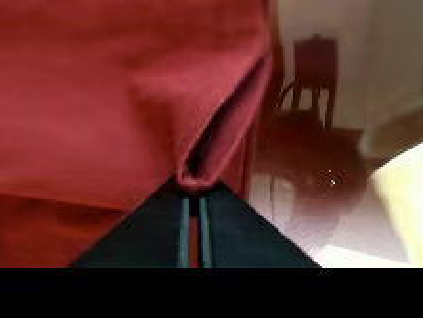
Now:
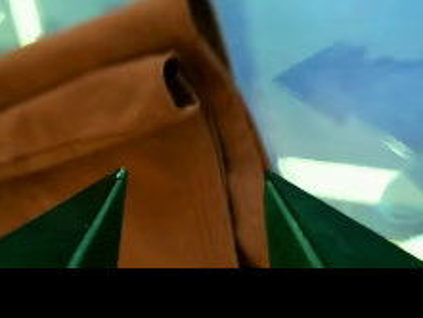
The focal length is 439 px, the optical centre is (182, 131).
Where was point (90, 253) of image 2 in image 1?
on the gripper
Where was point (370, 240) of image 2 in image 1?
on the gripper
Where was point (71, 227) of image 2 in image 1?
on the gripper
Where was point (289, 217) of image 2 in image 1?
on the gripper
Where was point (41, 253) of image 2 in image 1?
on the gripper
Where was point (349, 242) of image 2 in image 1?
on the gripper
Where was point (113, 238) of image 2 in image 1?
on the gripper
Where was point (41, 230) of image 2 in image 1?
on the gripper
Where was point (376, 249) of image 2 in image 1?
on the gripper
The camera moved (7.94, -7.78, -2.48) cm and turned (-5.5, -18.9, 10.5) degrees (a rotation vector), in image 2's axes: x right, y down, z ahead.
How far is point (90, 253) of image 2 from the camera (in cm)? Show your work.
Same point in image 1: it moves with the camera, so can't triangulate
Depth by eye ≈ 12.6 cm
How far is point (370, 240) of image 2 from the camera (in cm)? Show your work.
Same point in image 1: it moves with the camera, so can't triangulate
Depth by eye ≈ 11.0 cm
